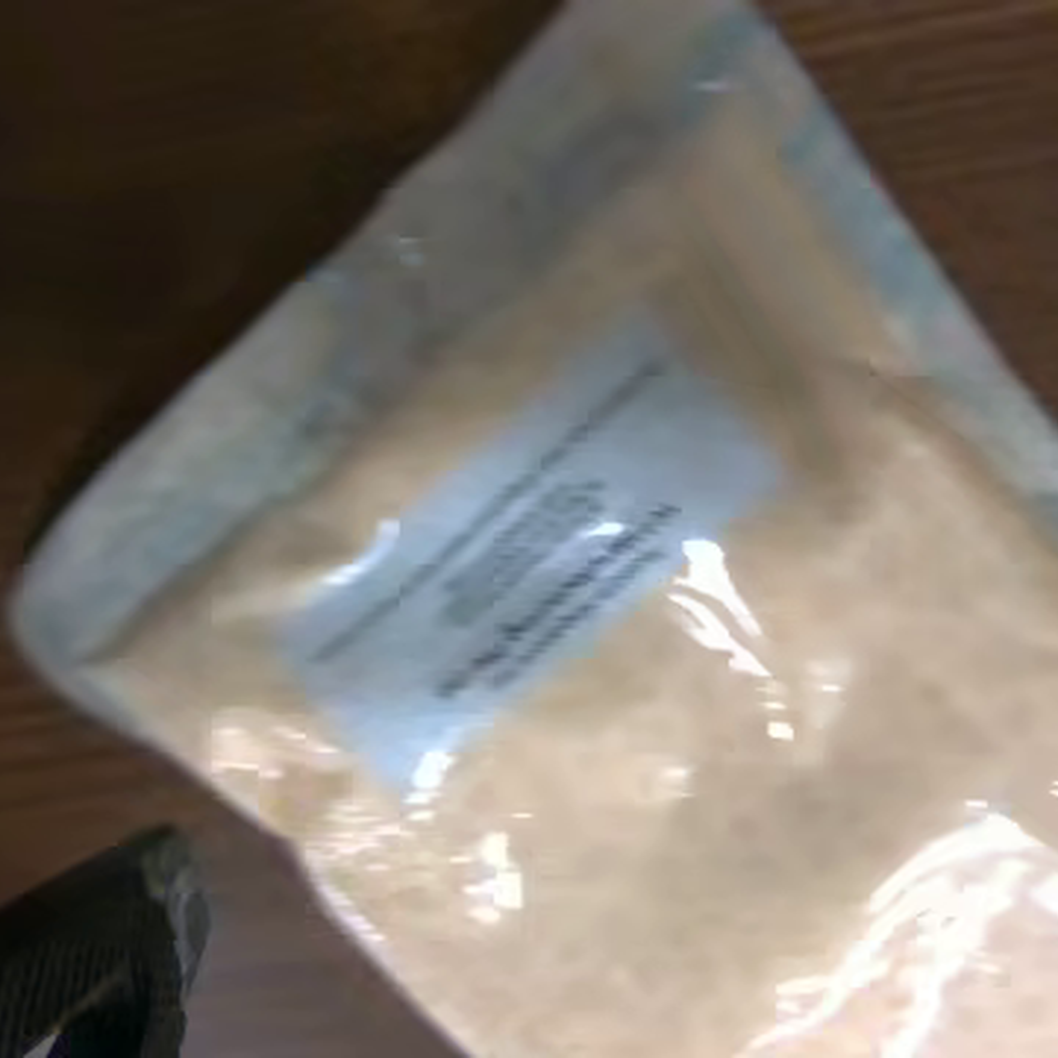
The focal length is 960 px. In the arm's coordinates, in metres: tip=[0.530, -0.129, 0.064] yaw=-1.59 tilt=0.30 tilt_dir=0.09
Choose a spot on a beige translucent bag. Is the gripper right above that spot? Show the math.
Beige translucent bag: pixel (606, 574)
Spot straight below the gripper: (686, 701)
Error right in the image ≈ -0.012 m
Error up in the image ≈ 0.022 m
Image right, in the arm's axes = (cos(yaw), sin(yaw)) = (cos(-1.59), sin(-1.59)) = (-0.019, -1.000)
Image up, in the arm's axes = (-sin(yaw), cos(yaw)) = (1.000, -0.019)
Move = error right · image right + error up · image up = -0.012 · (-0.019, -1.000) + 0.022 · (1.000, -0.019) = (0.022, 0.012) m
New position = tip + move = (0.530, -0.129) + (0.022, 0.012) = (0.552, -0.117) m
Distance to move = √(0.022² + 0.012²) = 0.025 m
Lined up (within 0.02 m)? 0.025 ≥ 0.02, so no
